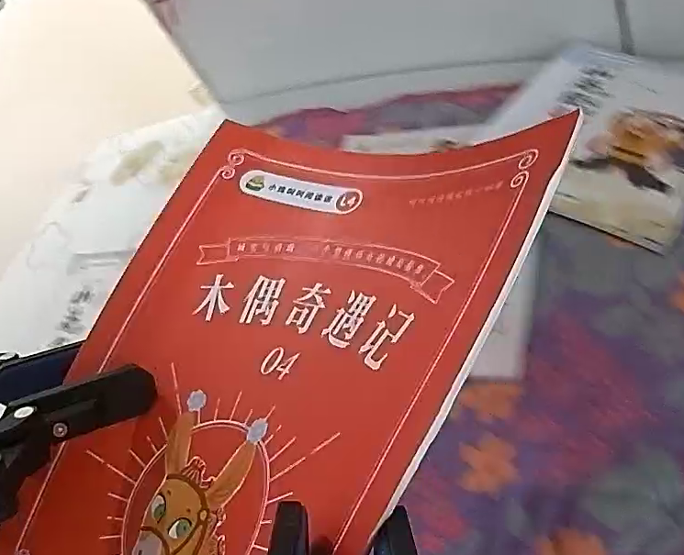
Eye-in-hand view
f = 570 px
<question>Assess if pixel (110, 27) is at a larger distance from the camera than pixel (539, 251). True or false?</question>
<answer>True.</answer>
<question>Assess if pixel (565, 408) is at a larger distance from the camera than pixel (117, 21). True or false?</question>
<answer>False.</answer>
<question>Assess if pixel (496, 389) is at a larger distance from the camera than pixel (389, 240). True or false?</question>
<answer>True.</answer>
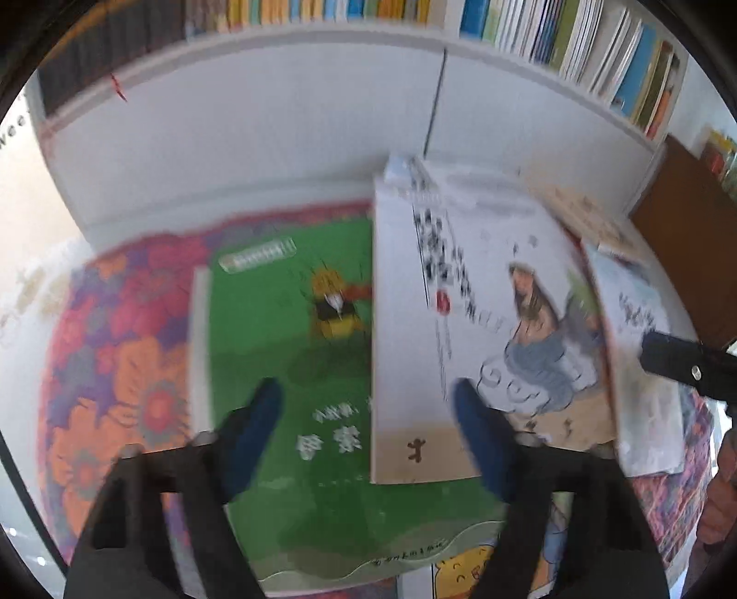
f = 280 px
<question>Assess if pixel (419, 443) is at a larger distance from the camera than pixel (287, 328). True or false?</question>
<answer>False.</answer>
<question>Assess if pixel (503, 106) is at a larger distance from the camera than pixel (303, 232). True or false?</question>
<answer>True.</answer>
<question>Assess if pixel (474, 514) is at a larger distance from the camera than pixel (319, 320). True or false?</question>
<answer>False.</answer>
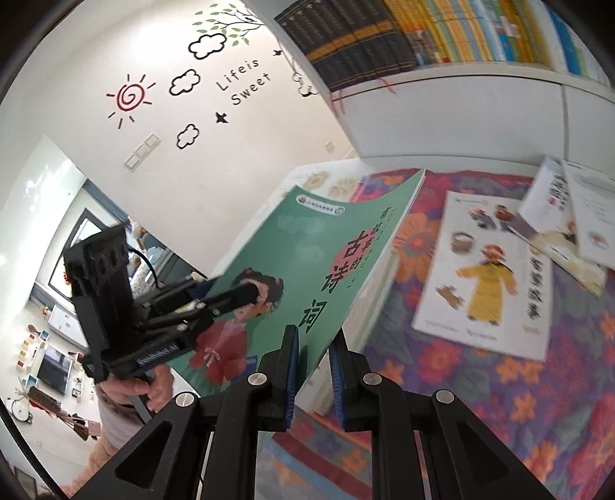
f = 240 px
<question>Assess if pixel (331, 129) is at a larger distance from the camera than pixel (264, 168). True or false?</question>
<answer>True.</answer>
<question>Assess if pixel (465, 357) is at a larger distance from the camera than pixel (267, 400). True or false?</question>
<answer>True.</answer>
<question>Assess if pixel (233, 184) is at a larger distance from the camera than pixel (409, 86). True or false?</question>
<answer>True.</answer>
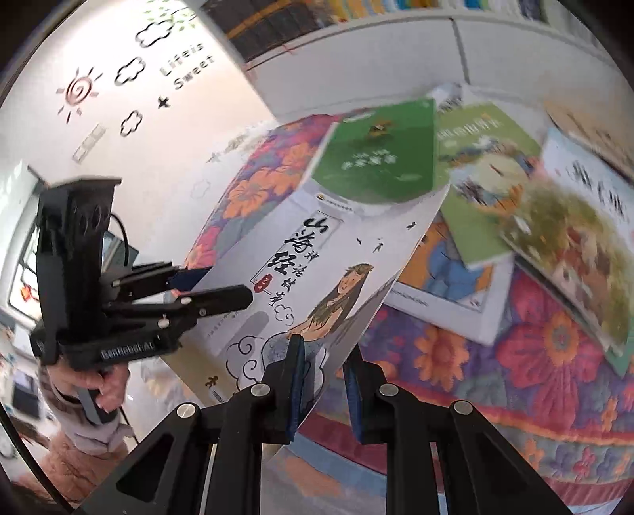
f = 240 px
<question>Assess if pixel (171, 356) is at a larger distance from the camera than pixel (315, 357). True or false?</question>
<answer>True.</answer>
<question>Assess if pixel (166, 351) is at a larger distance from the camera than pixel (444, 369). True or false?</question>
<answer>False.</answer>
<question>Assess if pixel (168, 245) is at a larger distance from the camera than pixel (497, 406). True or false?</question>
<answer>True.</answer>
